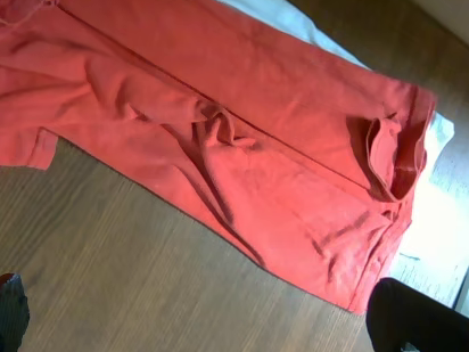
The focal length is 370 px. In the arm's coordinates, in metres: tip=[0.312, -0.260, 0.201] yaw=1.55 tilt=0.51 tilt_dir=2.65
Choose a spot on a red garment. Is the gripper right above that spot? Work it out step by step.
Red garment: pixel (24, 50)
Going straight down, the gripper lands at: (134, 206)
Offset right in the picture ~ -0.082 m
Offset up in the picture ~ 0.117 m
Picture right, in the arm's axes = (cos(yaw), sin(yaw)) = (cos(1.55), sin(1.55)) = (0.021, 1.000)
Picture up, in the arm's axes = (-sin(yaw), cos(yaw)) = (-1.000, 0.021)
Move = offset right * picture right + offset up * picture up = -0.082 * (0.021, 1.000) + 0.117 * (-1.000, 0.021) = (-0.119, -0.080) m
New position = tip + move = (0.312, -0.260) + (-0.119, -0.080) = (0.193, -0.340) m
Length of the move = sqrt((-0.119)**2 + (-0.080)**2) = 0.143 m
Lined up (within 0.02 m)? 0.143 >= 0.02, so no
